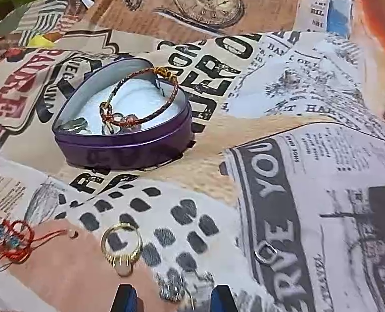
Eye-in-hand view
Query: Along the viewing direction, how far away is the purple heart-shaped tin near x=124, y=148?
Result: The purple heart-shaped tin near x=124, y=148 is at a depth of 0.204 m.
Query: depth of the small silver charm near x=174, y=282
Result: The distance from the camera to the small silver charm near x=174, y=282 is 0.124 m.
Query: is pixel x=314, y=103 behind pixel x=340, y=218 depth-wise
Write 1 for yes and 0 for no.
Result: 1
